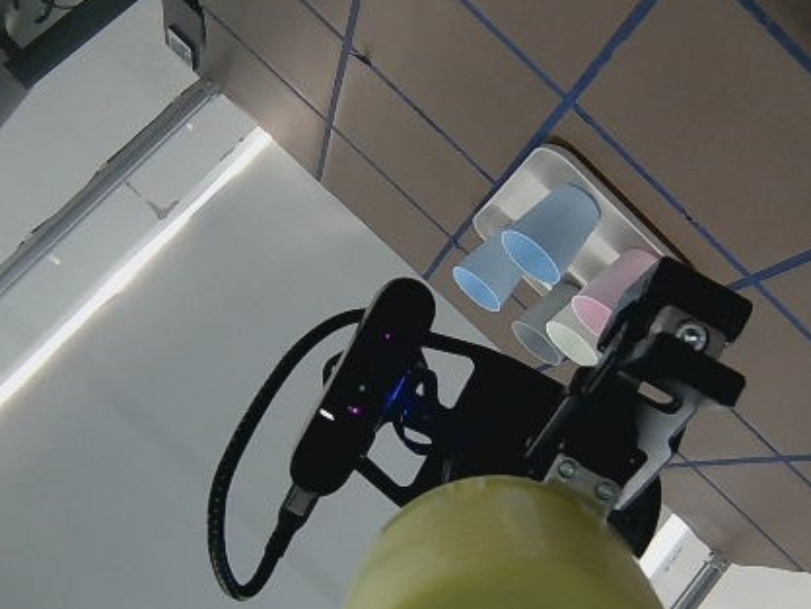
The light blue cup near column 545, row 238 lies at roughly 35.5 in from the camera.
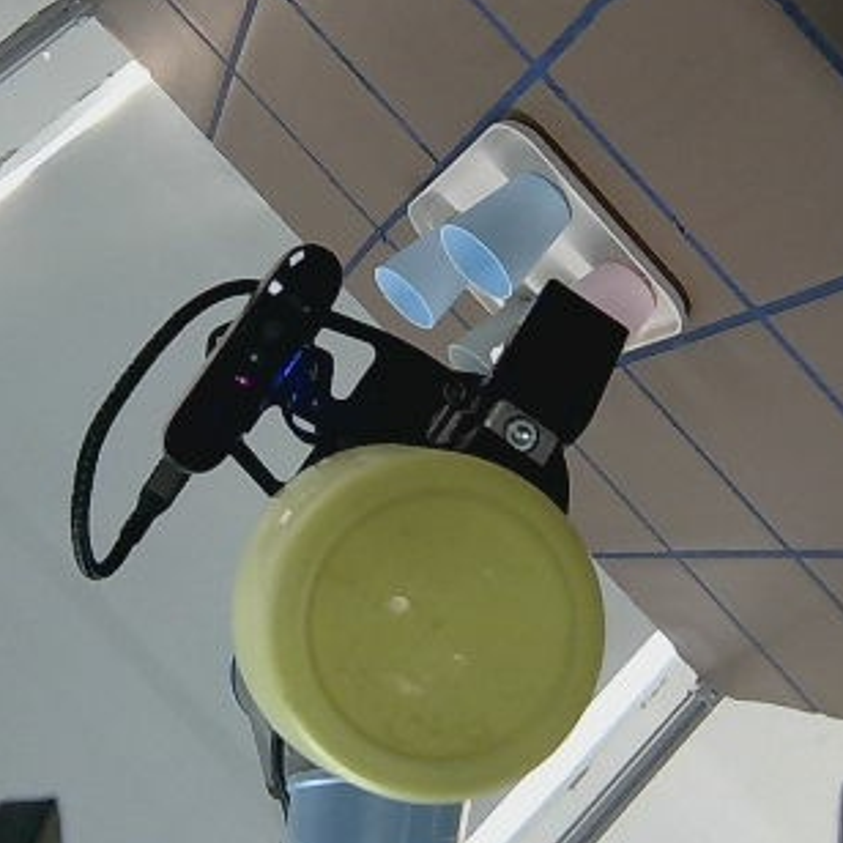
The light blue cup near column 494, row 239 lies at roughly 38.6 in from the camera.
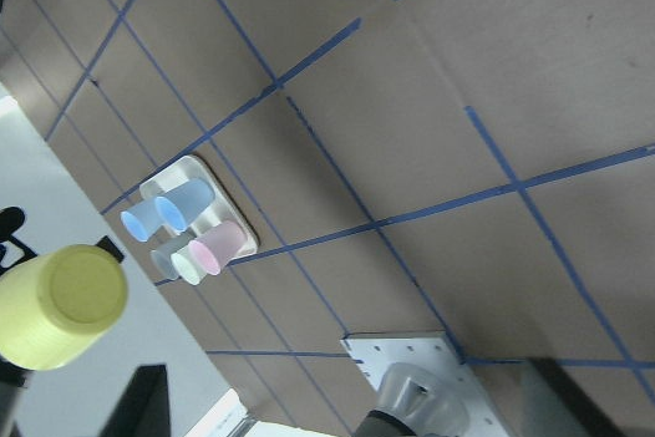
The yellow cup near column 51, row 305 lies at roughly 16.6 in from the camera.
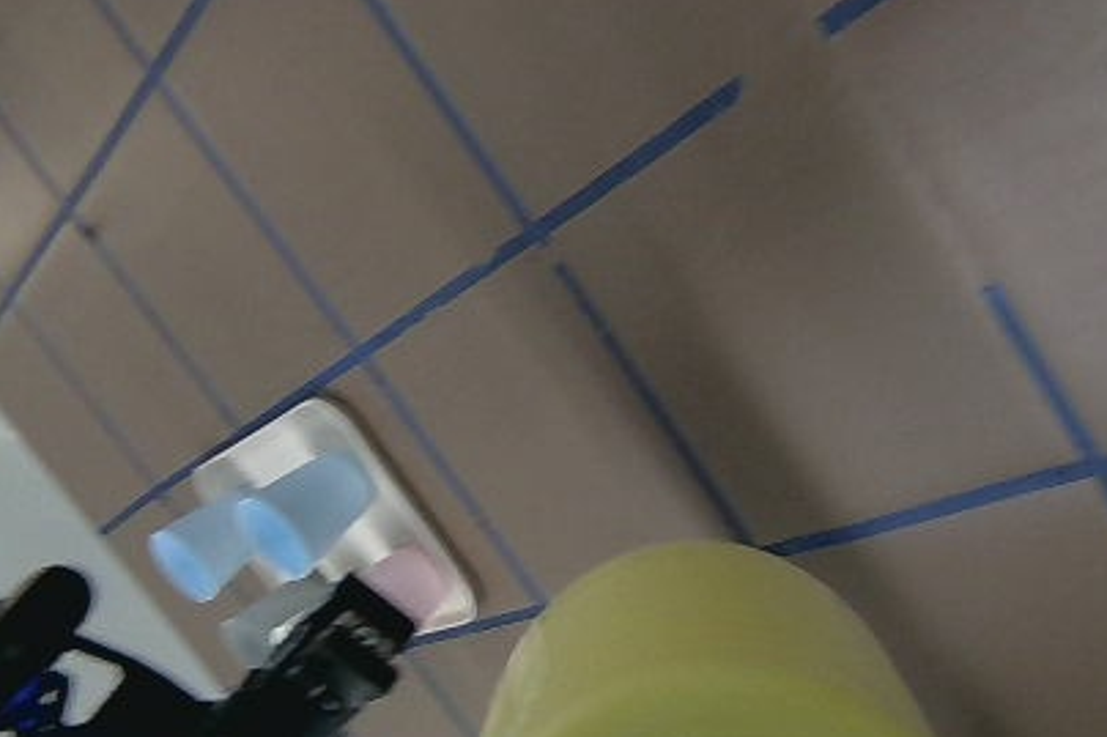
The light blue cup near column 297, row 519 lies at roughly 38.0 in from the camera.
